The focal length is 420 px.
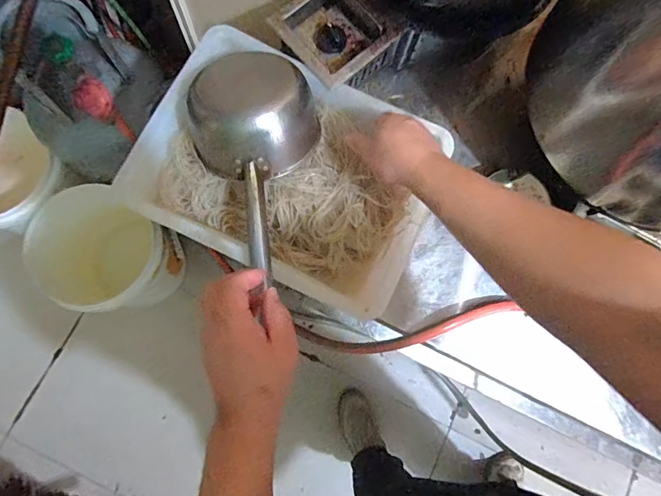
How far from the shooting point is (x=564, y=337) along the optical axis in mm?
341

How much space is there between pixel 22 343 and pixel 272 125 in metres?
1.55

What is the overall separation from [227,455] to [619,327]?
1.040 ft

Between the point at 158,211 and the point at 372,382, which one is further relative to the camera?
the point at 372,382

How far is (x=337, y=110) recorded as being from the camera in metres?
0.57

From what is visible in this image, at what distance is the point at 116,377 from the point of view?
1303mm

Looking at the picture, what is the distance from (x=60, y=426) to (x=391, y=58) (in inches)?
52.75

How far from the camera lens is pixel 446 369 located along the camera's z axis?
1597mm

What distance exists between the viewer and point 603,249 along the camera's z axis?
0.32 m

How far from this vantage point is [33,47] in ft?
2.62

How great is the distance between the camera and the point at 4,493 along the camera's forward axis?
1191 millimetres

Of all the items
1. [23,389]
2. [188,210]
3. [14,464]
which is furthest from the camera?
[23,389]

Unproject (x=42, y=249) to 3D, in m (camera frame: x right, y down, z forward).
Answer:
(-0.787, 0.004, 1.156)

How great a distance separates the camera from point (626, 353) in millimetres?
298

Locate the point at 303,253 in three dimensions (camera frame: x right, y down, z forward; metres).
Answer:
(-0.036, 0.007, 0.553)

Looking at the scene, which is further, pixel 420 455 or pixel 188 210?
pixel 420 455

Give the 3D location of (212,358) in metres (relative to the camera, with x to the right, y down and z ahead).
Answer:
(-0.099, 0.093, 0.355)

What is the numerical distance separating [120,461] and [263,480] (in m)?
1.15

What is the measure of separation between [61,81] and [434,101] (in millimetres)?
729

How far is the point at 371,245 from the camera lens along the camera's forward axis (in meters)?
0.54

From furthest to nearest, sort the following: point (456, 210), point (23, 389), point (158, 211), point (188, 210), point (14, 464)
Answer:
point (23, 389) > point (14, 464) > point (188, 210) > point (158, 211) > point (456, 210)

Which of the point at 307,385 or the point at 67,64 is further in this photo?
the point at 307,385

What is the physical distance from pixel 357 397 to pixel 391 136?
1064 millimetres
